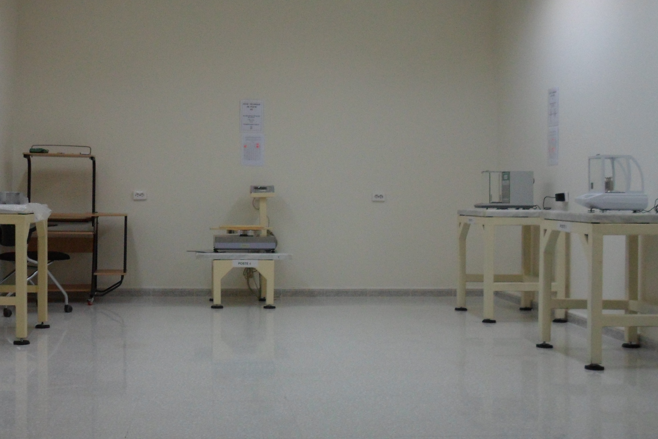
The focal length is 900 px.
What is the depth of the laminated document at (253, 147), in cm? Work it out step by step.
Edges: (252, 134), (252, 165)
True size ≈ 28.8 cm
Apparent size = 165 − 134 = 31 px
Distance = focal length × true size / apparent size = 900 × 28.8 / 31 = 836.1 cm
